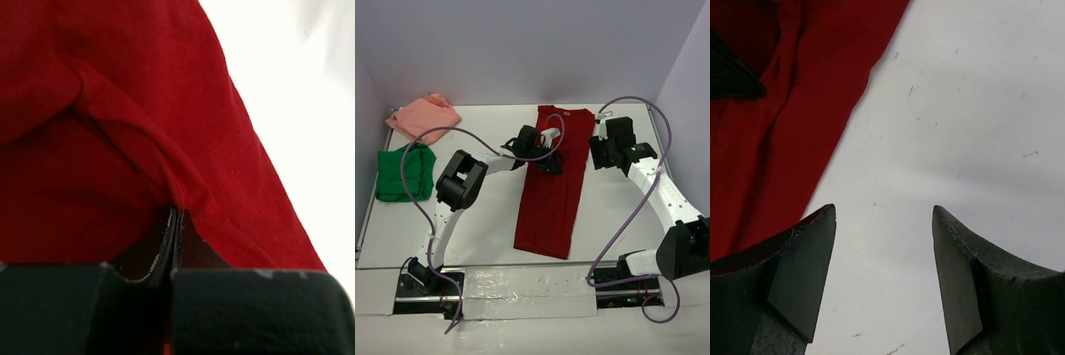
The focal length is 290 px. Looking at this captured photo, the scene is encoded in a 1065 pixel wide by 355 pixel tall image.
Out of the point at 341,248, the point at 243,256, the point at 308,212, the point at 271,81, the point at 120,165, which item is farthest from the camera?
the point at 341,248

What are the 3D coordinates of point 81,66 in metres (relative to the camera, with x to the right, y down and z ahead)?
(-0.038, -0.044, 0.117)

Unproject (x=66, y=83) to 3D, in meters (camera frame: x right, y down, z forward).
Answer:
(-0.042, -0.035, 0.110)

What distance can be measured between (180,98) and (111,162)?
0.053 metres

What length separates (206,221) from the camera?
15.2 centimetres

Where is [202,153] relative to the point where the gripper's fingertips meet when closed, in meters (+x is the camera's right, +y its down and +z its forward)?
(0.014, -0.032, 0.008)

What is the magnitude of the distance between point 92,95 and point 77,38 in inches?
0.94

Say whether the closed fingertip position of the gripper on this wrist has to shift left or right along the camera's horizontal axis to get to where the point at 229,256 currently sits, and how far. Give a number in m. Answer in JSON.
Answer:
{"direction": "right", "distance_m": 0.029}

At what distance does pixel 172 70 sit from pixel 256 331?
0.136 meters

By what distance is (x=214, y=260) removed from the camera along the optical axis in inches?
3.22

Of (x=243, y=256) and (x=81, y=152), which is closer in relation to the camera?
(x=81, y=152)

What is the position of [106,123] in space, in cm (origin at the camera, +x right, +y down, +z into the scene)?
(-2.9, -2.2, 12.1)

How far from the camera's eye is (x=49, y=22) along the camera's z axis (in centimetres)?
11.1

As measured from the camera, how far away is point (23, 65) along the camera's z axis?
4.01 inches

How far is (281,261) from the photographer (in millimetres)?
192

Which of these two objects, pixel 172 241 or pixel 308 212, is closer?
pixel 172 241

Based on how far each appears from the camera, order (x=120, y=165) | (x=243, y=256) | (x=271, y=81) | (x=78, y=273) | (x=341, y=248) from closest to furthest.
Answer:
(x=78, y=273)
(x=120, y=165)
(x=243, y=256)
(x=271, y=81)
(x=341, y=248)

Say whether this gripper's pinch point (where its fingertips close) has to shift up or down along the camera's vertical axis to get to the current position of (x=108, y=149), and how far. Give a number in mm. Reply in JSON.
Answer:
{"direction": "up", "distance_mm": 30}

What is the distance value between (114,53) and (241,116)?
0.277ft

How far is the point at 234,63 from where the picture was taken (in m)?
0.187

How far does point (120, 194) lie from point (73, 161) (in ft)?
0.077

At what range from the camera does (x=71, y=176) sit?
113 mm

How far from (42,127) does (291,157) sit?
181 millimetres

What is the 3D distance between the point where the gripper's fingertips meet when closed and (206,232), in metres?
0.019

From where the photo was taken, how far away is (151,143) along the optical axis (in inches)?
5.16

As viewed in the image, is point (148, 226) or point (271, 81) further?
point (271, 81)

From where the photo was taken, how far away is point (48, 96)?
0.346 feet
